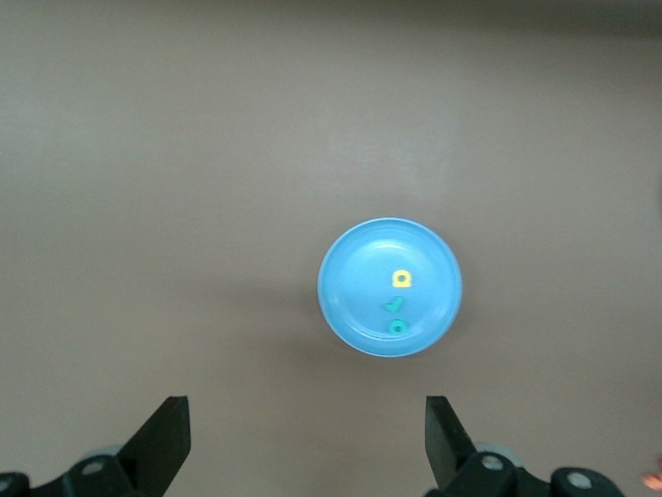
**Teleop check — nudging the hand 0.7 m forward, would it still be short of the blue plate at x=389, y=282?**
no

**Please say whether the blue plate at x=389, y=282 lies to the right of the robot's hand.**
yes

